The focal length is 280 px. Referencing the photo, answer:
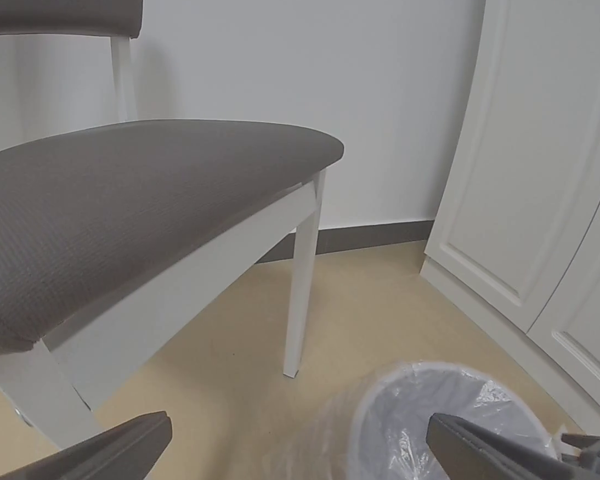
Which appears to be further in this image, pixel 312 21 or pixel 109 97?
pixel 312 21

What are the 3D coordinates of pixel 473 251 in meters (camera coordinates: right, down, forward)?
(0.473, 0.021, 0.705)

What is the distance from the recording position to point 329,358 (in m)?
0.57

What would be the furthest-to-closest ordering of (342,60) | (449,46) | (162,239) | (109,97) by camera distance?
1. (449,46)
2. (342,60)
3. (109,97)
4. (162,239)

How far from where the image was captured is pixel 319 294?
0.77 meters

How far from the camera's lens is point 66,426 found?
78mm

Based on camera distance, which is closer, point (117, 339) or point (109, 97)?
point (117, 339)

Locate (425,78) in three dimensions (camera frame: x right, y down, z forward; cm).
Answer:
(39.7, -52.3, 81.0)

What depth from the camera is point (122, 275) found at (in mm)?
83

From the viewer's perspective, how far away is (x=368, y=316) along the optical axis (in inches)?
27.79

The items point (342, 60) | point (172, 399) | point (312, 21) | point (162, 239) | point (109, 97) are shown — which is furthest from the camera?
point (342, 60)

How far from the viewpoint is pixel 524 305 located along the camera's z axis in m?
0.56

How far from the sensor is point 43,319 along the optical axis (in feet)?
0.19

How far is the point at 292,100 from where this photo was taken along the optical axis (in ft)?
2.28

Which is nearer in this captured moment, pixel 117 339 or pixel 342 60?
pixel 117 339

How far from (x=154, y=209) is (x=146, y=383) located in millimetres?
516

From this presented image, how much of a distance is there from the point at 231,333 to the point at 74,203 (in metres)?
0.57

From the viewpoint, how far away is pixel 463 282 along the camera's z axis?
0.73 metres

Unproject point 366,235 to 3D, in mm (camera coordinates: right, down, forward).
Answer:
(240, -18, 1012)

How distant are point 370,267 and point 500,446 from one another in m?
0.90

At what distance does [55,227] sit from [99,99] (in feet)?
2.08

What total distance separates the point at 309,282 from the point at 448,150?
34.74 inches

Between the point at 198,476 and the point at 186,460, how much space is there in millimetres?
34
